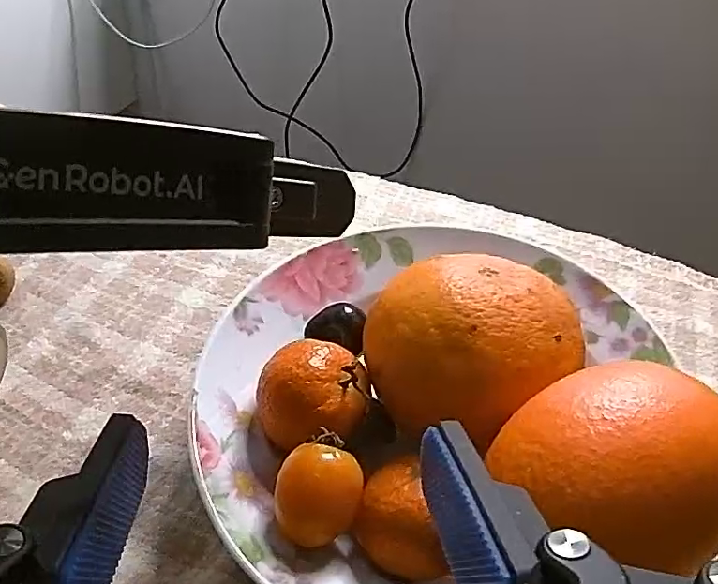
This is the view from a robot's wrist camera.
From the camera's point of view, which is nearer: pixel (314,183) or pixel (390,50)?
Pixel (314,183)
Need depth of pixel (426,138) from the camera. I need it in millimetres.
Around 621 mm
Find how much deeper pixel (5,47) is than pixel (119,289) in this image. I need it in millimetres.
Around 216 mm
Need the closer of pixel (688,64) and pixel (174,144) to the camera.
Pixel (174,144)
